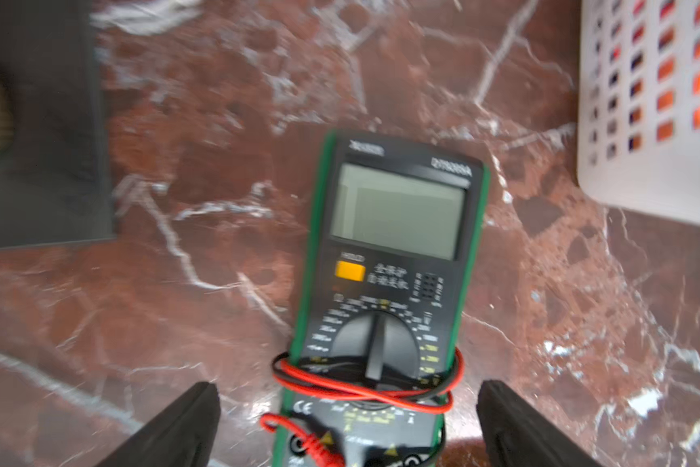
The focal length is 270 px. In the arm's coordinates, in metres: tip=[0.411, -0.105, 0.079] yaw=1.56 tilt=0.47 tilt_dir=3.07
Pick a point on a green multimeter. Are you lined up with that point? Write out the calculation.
Green multimeter: pixel (389, 268)
Spot straight below the gripper: (345, 354)
Gap right in the picture: about 0.022 m
Gap up in the picture: about 0.038 m
Picture right, in the arm's axes = (cos(yaw), sin(yaw)) = (cos(1.56), sin(1.56)) = (0.011, 1.000)
Picture up, in the arm's axes = (-sin(yaw), cos(yaw)) = (-1.000, 0.011)
Move = gap right * picture right + gap up * picture up = 0.022 * (0.011, 1.000) + 0.038 * (-1.000, 0.011) = (-0.038, 0.022) m
Target = tip + move = (0.411, -0.105) + (-0.038, 0.022) = (0.373, -0.083) m
Distance to move = sqrt((-0.038)^2 + 0.022^2) = 0.044 m
Lined up (within 0.02 m)? 0.044 >= 0.02, so no
